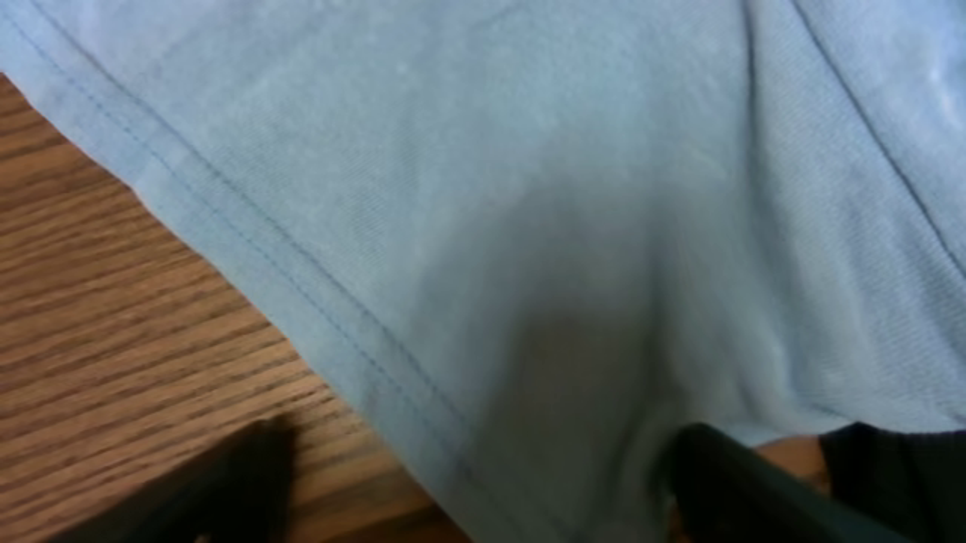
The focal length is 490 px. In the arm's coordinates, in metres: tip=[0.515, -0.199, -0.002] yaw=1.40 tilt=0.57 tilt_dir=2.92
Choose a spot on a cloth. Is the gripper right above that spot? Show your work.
Cloth: pixel (581, 219)
Spot straight below the gripper: (477, 446)
Error right in the picture ≈ 0.021 m
Error up in the picture ≈ 0.046 m
Picture right, in the arm's axes = (cos(yaw), sin(yaw)) = (cos(1.40), sin(1.40)) = (0.170, 0.985)
Picture up, in the arm's axes = (-sin(yaw), cos(yaw)) = (-0.985, 0.170)
Move = error right × picture right + error up × picture up = 0.021 × (0.170, 0.985) + 0.046 × (-0.985, 0.170) = (-0.042, 0.029) m
Goal = tip + move = (0.515, -0.199) + (-0.042, 0.029) = (0.473, -0.170) m
Distance to move = √((-0.042)² + 0.029²) = 0.051 m
Lined up (within 0.02 m)? 0.051 ≥ 0.02, so no
